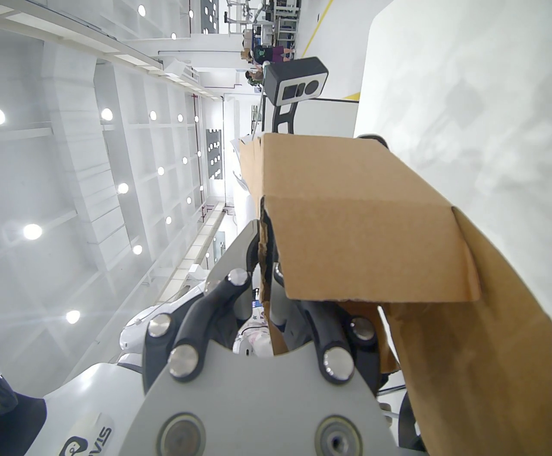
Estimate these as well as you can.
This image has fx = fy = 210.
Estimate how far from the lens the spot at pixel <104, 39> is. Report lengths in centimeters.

328.8

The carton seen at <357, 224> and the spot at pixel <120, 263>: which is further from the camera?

spot at pixel <120, 263>

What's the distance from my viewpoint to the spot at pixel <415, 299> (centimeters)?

6.8

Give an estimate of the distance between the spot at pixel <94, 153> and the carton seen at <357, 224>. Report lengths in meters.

5.487

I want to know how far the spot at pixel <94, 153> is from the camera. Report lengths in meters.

4.022

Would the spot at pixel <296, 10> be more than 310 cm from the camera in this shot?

yes

